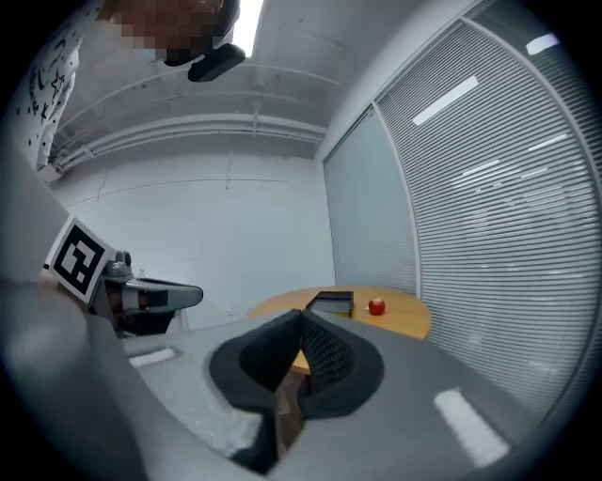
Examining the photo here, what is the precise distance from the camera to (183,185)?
62.47 inches

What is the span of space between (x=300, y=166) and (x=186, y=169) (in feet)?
5.75

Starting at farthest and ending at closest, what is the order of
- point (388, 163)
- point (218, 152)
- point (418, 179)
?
point (218, 152) > point (388, 163) > point (418, 179)

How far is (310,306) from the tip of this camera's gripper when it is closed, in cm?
64.2

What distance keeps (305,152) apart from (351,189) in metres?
1.31

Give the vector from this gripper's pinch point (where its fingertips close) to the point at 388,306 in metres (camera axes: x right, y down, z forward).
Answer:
(0.477, 0.309, 0.567)

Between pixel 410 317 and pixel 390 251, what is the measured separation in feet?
2.01

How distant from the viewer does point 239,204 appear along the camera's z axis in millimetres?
1802

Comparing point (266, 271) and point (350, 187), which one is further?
point (266, 271)

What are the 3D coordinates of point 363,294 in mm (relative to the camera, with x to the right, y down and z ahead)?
(439, 385, 943)

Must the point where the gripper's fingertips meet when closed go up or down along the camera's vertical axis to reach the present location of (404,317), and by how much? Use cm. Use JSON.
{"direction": "down", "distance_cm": 29.8}

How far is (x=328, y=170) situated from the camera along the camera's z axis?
1.84m

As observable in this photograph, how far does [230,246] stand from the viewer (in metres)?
1.72

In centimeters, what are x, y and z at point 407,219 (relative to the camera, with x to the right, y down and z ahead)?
(74.5, -15.5, 86.8)

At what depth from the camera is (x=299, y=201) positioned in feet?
6.69

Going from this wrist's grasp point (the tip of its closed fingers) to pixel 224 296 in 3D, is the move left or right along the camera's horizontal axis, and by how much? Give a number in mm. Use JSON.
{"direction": "left", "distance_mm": 1003}

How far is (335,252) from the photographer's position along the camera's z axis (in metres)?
1.81

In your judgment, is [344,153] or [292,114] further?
[292,114]

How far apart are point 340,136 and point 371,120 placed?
1.543 ft

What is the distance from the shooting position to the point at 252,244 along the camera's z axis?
1797 mm

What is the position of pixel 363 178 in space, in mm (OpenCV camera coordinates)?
(591, -615, 1250)

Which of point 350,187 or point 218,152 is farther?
point 218,152

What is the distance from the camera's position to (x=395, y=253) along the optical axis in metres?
0.98

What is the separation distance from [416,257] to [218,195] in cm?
224.6

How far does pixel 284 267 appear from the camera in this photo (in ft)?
6.16

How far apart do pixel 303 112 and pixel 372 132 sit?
4.991 feet

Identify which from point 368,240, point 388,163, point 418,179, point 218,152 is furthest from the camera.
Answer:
point 218,152
